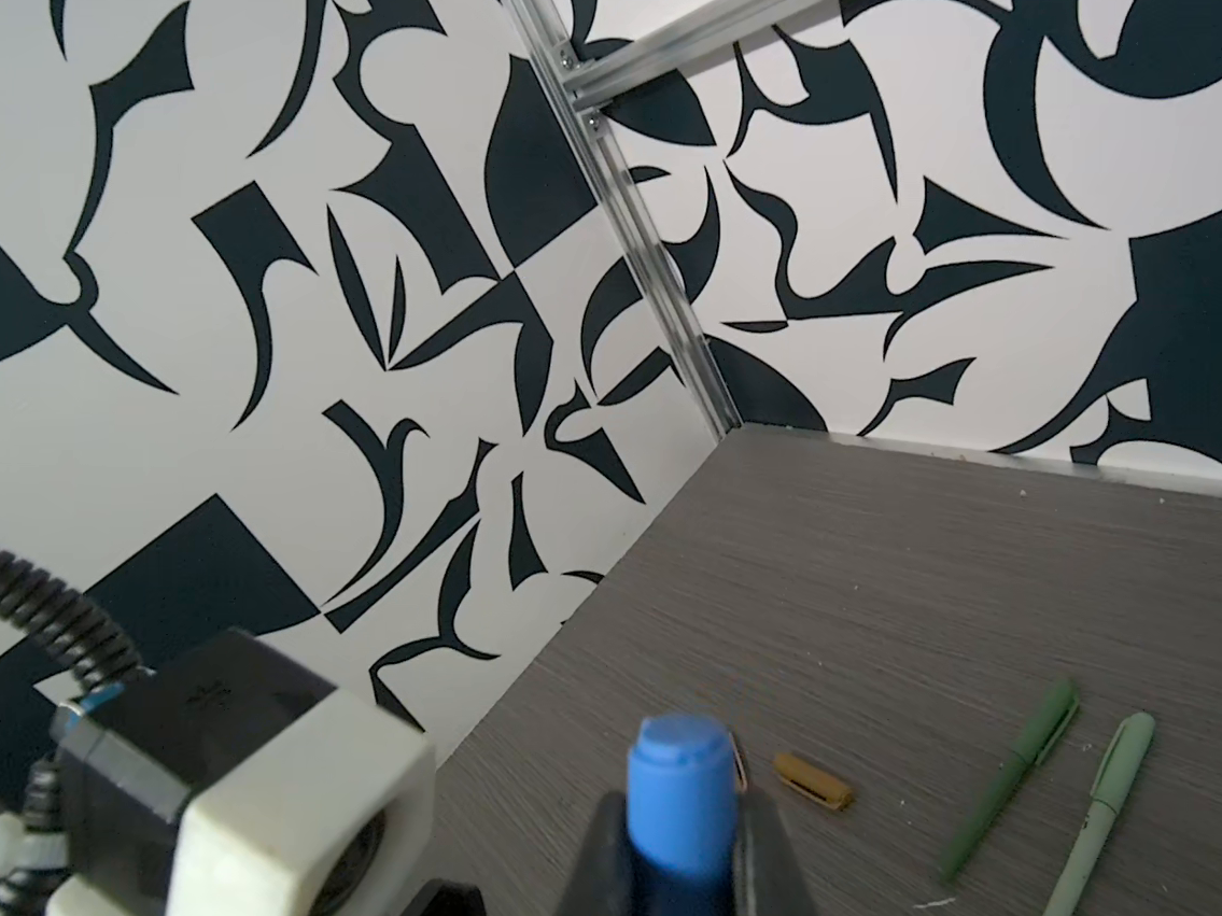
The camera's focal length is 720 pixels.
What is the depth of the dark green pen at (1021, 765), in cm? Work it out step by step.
True span ≈ 13.8 cm
Edge pixels: (943, 883), (1076, 683)
Span in the image = √((1076 − 943)² + (883 − 683)²) = 240 px
Depth = focal length × true span ÷ span in the image = 720 × 13.8 ÷ 240 = 41.4 cm
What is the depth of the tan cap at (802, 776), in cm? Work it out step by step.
True span ≈ 5.9 cm
Edge pixels: (773, 759), (852, 804)
Span in the image = √((852 − 773)² + (804 − 759)²) = 91 px
Depth = focal length × true span ÷ span in the image = 720 × 5.9 ÷ 91 = 46.7 cm
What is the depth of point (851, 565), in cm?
62.3
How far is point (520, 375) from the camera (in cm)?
76.2
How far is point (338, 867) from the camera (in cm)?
11.0
